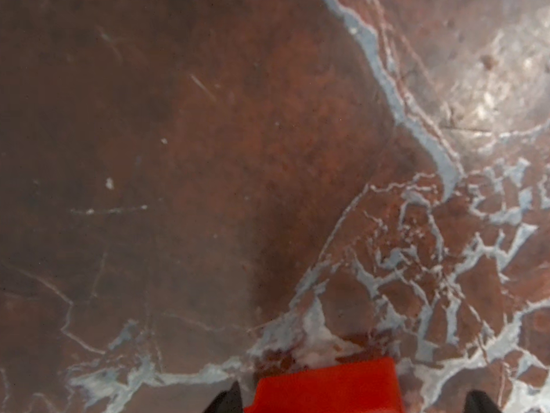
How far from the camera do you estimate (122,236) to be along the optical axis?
103 mm

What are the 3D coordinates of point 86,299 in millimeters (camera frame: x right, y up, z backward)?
(-46, -22, -114)

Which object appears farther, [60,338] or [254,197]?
[60,338]

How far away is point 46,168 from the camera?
0.098 metres

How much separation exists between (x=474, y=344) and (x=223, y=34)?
9.3 centimetres

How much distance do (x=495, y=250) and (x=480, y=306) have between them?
0.016m

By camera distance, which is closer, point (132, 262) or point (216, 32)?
point (216, 32)

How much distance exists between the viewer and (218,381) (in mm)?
119

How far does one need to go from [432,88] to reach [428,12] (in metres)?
0.013

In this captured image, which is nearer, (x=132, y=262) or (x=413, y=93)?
(x=413, y=93)

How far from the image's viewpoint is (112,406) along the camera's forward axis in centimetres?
13.1

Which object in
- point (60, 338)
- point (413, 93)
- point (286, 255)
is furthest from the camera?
point (60, 338)

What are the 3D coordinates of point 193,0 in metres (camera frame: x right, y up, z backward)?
(-0.014, 0.036, -0.076)

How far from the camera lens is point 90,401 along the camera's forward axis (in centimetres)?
13.1

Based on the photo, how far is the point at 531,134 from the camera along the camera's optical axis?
7.3 cm

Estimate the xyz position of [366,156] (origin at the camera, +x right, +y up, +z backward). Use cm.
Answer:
(2.0, 1.0, -8.2)

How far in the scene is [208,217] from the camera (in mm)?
96

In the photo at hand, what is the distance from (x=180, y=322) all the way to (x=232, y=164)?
0.046 m

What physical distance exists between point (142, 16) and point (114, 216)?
0.043m

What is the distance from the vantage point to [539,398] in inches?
4.03

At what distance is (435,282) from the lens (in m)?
0.092

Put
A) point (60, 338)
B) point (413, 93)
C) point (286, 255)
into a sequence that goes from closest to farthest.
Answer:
1. point (413, 93)
2. point (286, 255)
3. point (60, 338)

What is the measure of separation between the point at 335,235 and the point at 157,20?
0.181 feet
